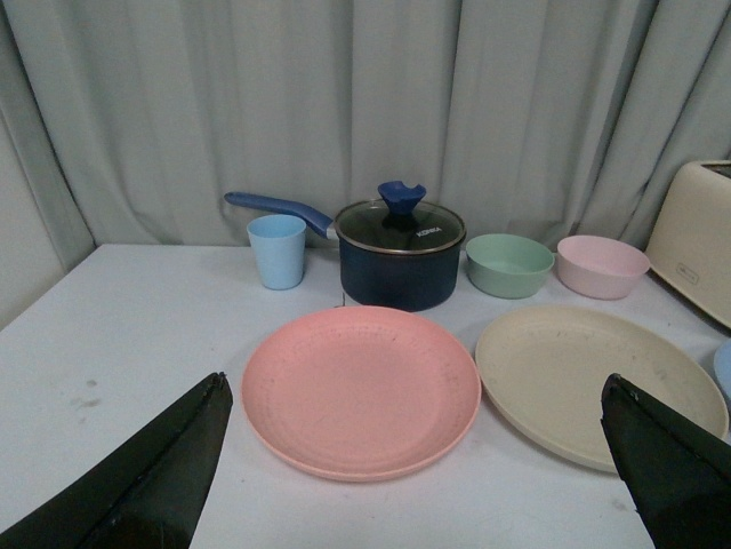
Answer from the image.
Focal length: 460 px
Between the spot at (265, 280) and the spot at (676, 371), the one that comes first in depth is the spot at (676, 371).
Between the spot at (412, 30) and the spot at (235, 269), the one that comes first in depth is the spot at (412, 30).
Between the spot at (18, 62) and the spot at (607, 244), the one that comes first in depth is the spot at (18, 62).
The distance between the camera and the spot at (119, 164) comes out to 63.7 cm.
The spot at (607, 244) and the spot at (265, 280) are 49.9 cm apart.
